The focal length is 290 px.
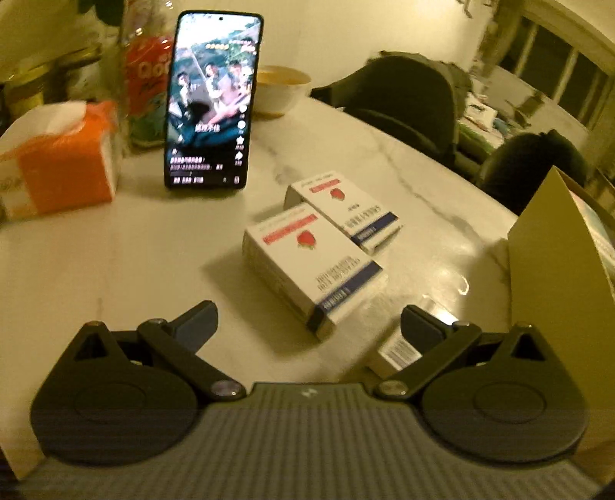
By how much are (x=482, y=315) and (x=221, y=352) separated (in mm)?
213

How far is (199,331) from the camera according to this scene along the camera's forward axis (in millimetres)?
109

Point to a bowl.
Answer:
(283,89)

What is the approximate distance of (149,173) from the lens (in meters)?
0.248

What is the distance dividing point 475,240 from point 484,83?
3.920 metres

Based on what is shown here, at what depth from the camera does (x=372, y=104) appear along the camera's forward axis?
1009 mm

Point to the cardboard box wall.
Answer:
(557, 269)

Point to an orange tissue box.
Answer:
(62, 162)

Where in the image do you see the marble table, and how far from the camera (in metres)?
[115,269], 0.171 metres

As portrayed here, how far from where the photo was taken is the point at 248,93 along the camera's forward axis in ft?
0.705

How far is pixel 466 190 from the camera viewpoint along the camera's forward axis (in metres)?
0.363

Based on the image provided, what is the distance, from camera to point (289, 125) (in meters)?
0.373

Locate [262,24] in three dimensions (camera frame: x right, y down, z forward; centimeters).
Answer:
(-3.9, -18.0, 19.1)

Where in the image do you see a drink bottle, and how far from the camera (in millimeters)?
(150, 89), 220 millimeters

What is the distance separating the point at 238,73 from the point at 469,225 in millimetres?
294

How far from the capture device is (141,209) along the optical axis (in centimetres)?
21.5

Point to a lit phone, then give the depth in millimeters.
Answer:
[213, 104], 209 millimeters

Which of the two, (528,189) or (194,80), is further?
(528,189)

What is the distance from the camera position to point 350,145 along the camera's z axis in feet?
1.211

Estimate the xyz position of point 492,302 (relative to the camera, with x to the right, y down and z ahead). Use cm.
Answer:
(17.3, 6.1, 22.5)

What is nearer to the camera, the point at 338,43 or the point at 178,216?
the point at 178,216

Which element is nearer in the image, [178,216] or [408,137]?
[178,216]

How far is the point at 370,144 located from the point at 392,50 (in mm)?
1167
